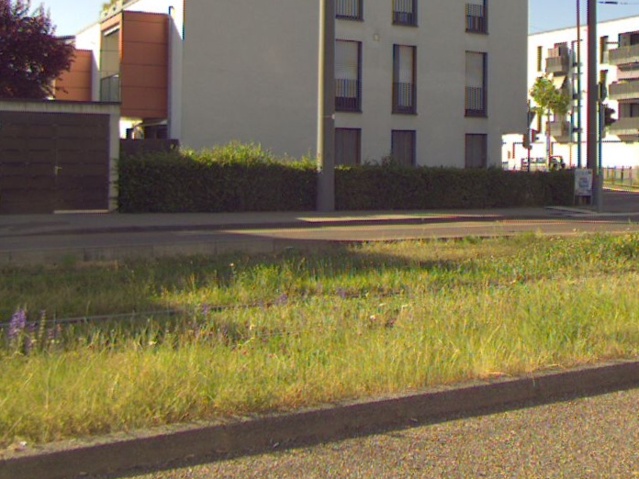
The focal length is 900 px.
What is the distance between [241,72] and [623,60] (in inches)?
2205

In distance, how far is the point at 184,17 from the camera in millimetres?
26437

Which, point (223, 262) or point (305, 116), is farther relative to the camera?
point (305, 116)

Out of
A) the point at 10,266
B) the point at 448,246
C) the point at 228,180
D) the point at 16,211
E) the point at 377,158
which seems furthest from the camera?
the point at 377,158

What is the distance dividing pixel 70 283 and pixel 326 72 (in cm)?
1537

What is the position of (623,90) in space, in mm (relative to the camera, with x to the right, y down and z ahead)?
(25453, -11984, 74211)

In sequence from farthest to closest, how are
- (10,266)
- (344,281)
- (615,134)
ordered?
(615,134) → (10,266) → (344,281)

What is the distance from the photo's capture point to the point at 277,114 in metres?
28.3

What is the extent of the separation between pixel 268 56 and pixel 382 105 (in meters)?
4.52

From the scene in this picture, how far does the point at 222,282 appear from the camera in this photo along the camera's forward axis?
10.1 m

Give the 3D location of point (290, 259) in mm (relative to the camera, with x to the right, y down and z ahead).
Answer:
(-392, 243, 12431)

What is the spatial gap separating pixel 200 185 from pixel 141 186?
1501mm

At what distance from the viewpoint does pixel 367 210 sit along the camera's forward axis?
73.9 ft

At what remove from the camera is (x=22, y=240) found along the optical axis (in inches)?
569

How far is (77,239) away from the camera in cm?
1473

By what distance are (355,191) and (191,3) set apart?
7360 millimetres

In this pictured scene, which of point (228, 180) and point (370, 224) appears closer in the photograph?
point (370, 224)

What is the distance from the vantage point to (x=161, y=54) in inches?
1080

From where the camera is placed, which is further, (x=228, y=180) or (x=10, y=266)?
(x=228, y=180)

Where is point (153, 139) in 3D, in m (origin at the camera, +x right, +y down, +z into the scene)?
(-4.83, -2.82, 26.31)

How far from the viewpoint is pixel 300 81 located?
28.6 metres

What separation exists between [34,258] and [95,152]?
10.4 metres

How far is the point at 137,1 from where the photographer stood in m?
30.2
